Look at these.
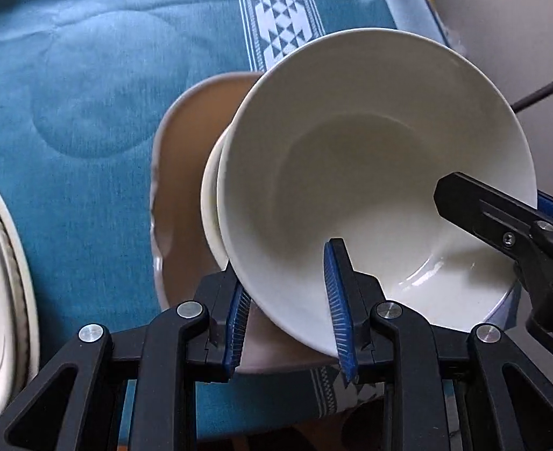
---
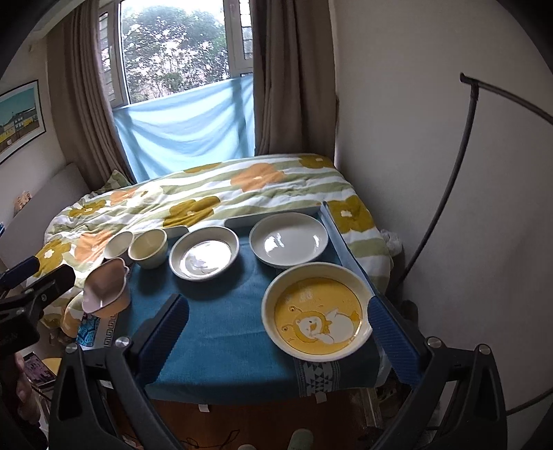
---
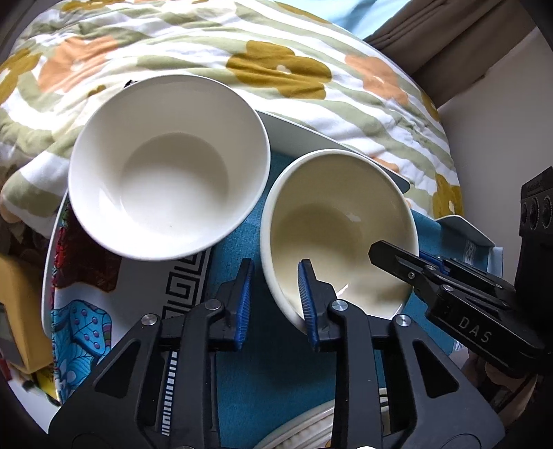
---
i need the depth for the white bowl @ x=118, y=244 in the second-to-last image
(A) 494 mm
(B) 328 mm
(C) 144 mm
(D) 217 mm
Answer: A
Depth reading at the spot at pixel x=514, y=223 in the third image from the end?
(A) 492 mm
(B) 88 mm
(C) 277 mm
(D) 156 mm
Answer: B
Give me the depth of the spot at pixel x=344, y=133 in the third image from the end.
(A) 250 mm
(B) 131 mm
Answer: B
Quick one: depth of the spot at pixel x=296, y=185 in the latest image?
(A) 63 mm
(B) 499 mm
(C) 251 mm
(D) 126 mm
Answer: D
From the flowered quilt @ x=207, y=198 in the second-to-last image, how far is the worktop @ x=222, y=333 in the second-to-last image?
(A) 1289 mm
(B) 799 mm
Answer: B
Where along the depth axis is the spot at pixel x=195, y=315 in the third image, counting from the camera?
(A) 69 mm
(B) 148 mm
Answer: A
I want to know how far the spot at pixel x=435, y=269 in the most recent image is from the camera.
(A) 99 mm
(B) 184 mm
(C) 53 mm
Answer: A
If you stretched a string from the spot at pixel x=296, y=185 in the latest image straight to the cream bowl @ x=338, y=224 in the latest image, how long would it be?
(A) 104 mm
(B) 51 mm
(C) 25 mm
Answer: B
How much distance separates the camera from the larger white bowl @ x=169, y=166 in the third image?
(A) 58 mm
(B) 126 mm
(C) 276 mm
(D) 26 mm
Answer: B
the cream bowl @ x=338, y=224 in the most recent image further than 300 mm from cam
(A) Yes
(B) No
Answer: B
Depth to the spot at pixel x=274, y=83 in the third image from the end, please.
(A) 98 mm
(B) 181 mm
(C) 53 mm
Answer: A
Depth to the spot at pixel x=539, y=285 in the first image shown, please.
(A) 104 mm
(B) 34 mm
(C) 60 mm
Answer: C
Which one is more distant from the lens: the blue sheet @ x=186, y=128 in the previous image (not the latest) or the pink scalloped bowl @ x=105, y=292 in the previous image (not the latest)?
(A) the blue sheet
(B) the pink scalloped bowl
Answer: A
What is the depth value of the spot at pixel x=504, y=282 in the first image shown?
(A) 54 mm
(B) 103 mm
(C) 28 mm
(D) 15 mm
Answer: B
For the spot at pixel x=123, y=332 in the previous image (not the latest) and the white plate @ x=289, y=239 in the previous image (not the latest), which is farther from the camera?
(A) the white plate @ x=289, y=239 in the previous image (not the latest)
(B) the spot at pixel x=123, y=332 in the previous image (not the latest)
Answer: A
